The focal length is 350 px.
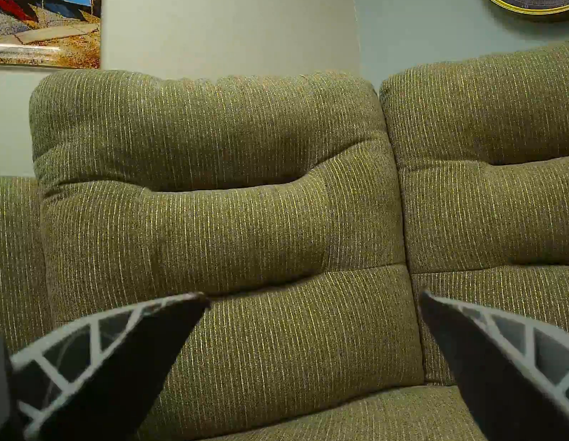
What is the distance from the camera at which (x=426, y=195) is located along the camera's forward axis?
649 mm

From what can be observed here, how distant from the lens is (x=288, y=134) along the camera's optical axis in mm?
677

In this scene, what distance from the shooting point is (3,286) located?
54.1cm

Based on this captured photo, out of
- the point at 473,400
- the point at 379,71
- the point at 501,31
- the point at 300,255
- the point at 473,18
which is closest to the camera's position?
the point at 473,400

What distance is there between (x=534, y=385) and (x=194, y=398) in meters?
0.528

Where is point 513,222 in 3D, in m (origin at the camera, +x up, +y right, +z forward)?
(-0.006, 0.401, 0.562)

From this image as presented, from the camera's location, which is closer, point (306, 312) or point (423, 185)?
point (306, 312)

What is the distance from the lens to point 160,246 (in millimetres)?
565

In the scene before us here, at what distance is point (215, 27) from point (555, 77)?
3.447 feet

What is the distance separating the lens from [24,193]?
2.065 ft

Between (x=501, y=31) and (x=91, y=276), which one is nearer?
(x=91, y=276)

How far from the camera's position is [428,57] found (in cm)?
131.9

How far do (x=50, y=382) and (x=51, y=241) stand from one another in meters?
0.600

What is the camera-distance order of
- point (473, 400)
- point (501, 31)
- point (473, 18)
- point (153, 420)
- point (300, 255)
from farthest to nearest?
point (473, 18) > point (501, 31) > point (300, 255) > point (153, 420) > point (473, 400)

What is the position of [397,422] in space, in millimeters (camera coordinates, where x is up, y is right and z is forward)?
(-280, 152, 452)

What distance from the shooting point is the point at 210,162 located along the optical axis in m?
0.646

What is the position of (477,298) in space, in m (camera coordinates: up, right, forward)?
(-0.138, 0.332, 0.565)

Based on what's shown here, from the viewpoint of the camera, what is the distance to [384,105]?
2.502ft

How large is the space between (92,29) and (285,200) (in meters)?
0.822

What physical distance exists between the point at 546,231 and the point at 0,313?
93.1 centimetres

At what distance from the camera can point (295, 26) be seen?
4.494 ft

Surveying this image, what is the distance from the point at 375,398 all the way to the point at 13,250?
0.666 metres

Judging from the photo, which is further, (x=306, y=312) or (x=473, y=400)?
(x=306, y=312)
